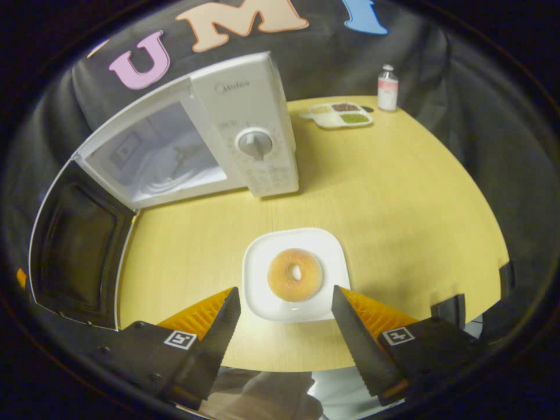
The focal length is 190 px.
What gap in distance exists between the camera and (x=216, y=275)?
26.6cm

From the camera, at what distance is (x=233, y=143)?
0.696ft

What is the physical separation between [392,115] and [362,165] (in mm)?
280

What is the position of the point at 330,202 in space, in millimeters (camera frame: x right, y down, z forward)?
(82, -14, 295)

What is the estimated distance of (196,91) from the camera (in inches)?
5.49

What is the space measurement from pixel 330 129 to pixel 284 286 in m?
0.397

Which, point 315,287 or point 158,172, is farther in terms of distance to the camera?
point 158,172

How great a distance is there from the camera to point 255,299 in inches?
9.11

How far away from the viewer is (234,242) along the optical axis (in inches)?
11.56

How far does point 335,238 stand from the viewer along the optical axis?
0.253m

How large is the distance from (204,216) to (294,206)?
0.174m

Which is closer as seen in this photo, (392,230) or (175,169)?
(392,230)

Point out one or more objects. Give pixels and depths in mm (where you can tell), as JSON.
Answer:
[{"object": "small bottle", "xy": [387, 88]}, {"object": "white microwave", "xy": [254, 111], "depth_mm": 172}, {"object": "white square plate", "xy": [260, 291], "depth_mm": 236}, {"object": "doughnut", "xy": [294, 275], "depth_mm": 230}, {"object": "wooden table", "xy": [405, 192], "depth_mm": 269}]

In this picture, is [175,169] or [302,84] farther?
[302,84]

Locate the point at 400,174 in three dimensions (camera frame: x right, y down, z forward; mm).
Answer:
(226, -77, 290)

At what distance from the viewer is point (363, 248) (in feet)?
0.793

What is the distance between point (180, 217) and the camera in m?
0.350

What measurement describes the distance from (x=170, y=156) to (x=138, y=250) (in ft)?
0.902
